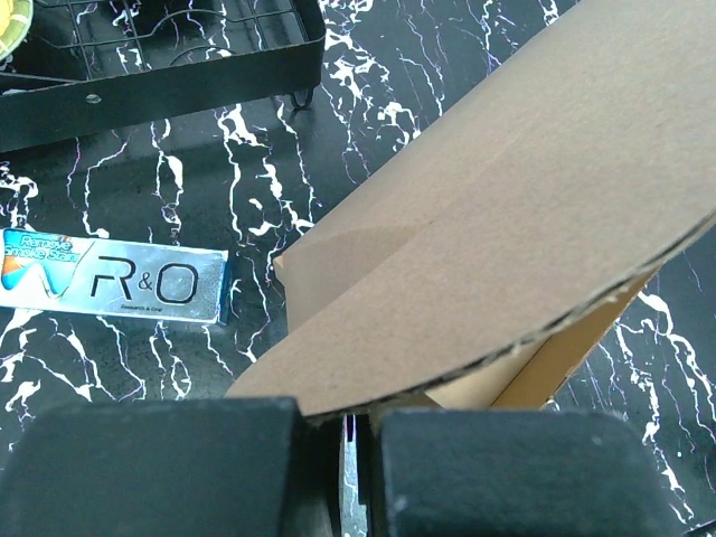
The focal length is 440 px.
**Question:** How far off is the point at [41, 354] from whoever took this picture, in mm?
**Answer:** 282

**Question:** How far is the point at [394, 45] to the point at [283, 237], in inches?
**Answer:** 8.0

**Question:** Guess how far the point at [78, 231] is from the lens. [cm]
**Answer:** 30.3

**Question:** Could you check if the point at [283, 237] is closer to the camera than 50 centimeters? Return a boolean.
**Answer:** true

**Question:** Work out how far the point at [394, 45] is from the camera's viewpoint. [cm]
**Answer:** 38.2

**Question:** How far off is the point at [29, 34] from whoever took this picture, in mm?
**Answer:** 326

